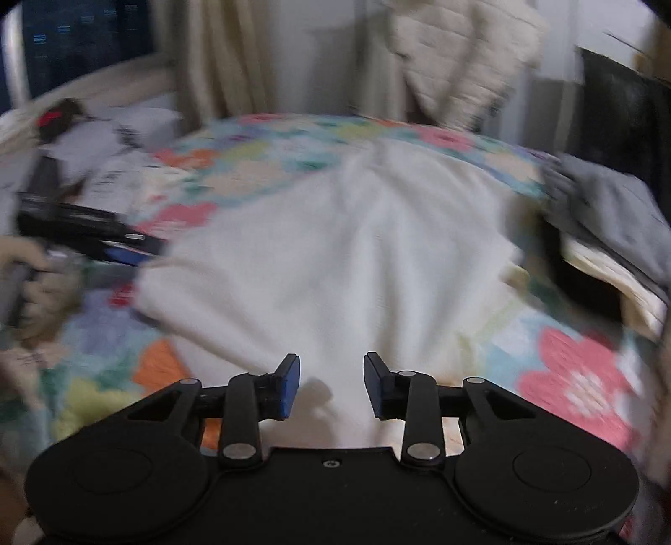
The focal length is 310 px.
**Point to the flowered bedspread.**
(578, 377)

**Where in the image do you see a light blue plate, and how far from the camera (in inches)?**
I can't spot any light blue plate.

